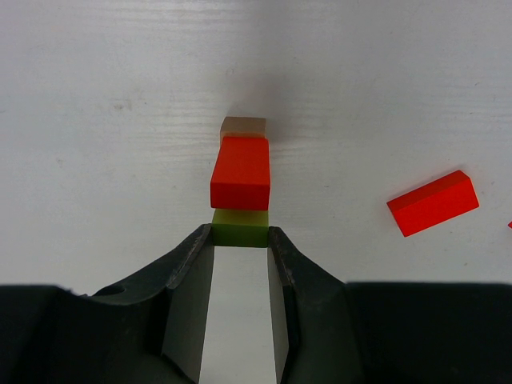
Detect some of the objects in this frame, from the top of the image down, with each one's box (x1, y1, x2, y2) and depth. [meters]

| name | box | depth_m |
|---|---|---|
| brown wooden block | [220, 116, 266, 142] | 0.172 |
| red block | [210, 137, 270, 210] | 0.128 |
| red block | [387, 170, 479, 237] | 0.196 |

